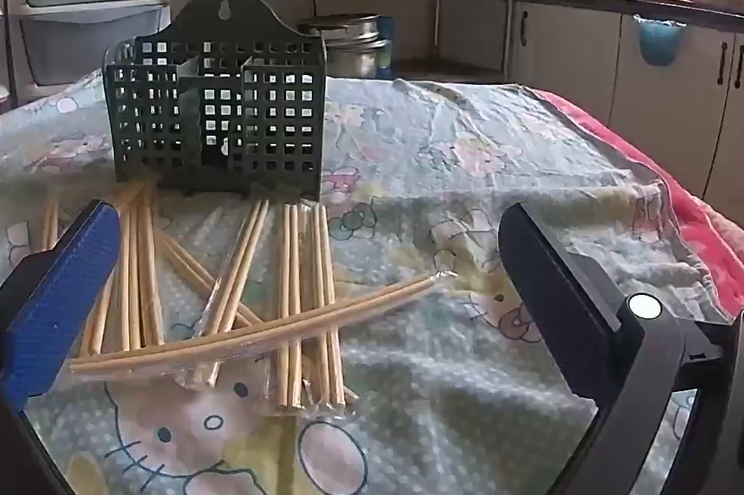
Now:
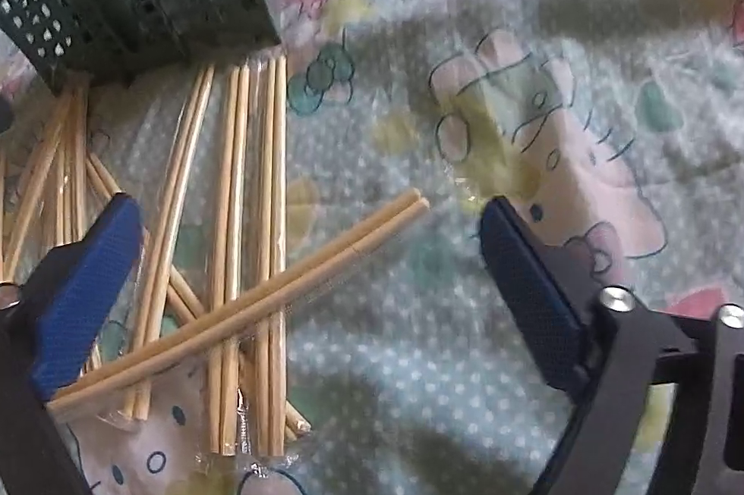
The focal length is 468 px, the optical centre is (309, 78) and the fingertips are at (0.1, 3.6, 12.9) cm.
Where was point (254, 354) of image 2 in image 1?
[315, 348]
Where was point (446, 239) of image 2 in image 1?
[443, 304]
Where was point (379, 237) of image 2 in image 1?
[406, 292]
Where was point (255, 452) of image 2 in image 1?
[317, 407]
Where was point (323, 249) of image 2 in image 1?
[367, 295]
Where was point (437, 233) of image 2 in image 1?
[438, 301]
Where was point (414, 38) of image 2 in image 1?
[420, 210]
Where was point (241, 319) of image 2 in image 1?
[303, 325]
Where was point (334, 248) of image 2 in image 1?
[374, 295]
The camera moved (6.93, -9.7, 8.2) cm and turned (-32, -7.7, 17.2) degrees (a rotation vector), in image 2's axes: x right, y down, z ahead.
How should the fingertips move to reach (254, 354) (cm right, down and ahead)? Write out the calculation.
Same point in image 1: (315, 348)
Lens distortion: large, but it has little effect on this depth
Corrected for the turn = (315, 348) rotated by (32, 7.7, -17.2) degrees = (408, 46)
Disparity in y = 46 - 354 = -308 px
Pixels from centre = 46 - 78 = -32 px
Depth = (focal length × move down - pixels from centre × move ahead) / disparity = (468 × (-9.7) - (-32) × 8.2) / (-308) = (-4539.6 - (-262.4)) / (-308) = -4277.2 / (-308) = 13.9 cm
Right of the camera ≈ -1.9 cm
Down from the camera ≈ 9.5 cm
Offset = (right, down, depth) - fingertips = (-1.9, 9.5, 13.9) - (0.1, 3.6, 12.9) = (-2.0, 5.9, 1.0) cm
Would closing now pinch that exact spot? no
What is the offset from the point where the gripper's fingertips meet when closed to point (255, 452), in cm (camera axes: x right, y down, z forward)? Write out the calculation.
Same point in image 1: (317, 407)
Lens distortion: too large to triangulate
Estimated depth ≈ 11.2 cm
Right of the camera ≈ -1.7 cm
Down from the camera ≈ 11.9 cm
Offset = (right, down, depth) - fingertips = (-1.7, 11.9, 11.2) - (0.1, 3.6, 12.9) = (-1.8, 8.3, -1.7) cm
Would closing now pinch that exact spot? no
